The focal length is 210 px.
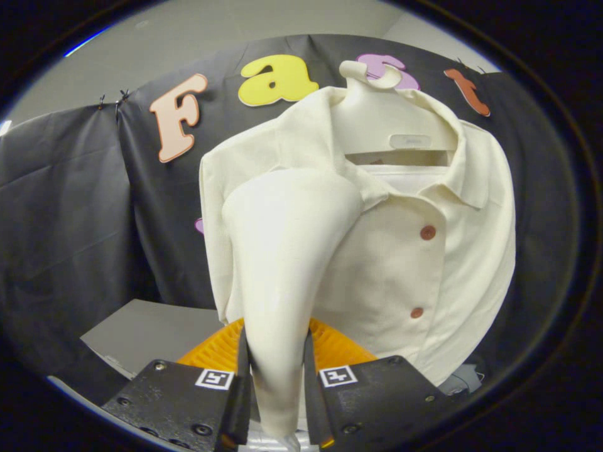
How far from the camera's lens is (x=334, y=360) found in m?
0.077

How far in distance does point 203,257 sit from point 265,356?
62.6cm

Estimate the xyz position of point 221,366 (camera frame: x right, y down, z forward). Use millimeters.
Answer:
(-34, 73, 67)

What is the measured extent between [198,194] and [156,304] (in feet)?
1.407

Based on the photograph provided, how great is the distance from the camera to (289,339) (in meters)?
0.091

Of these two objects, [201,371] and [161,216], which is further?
[161,216]

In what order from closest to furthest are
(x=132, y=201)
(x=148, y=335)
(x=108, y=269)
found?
(x=148, y=335), (x=108, y=269), (x=132, y=201)

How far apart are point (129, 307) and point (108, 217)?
0.360 meters

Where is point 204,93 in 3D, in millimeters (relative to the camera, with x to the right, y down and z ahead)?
(-288, -488, 467)

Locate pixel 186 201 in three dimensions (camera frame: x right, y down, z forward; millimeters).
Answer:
(-360, -92, 578)

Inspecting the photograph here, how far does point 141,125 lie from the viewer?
49.6cm

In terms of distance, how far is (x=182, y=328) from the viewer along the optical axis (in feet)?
1.243

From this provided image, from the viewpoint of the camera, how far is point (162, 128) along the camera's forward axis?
0.503 meters

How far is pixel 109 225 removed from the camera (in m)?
0.471

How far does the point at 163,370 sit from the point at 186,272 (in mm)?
719

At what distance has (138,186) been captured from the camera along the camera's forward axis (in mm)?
548

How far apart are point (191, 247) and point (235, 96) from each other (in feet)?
1.899

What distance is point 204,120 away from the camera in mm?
496

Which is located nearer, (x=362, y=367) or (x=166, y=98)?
(x=362, y=367)

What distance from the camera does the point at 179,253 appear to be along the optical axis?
0.635 m

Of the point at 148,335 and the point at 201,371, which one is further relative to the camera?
the point at 148,335

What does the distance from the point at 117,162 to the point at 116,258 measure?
40.4 centimetres

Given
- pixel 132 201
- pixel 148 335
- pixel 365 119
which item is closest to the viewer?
pixel 365 119
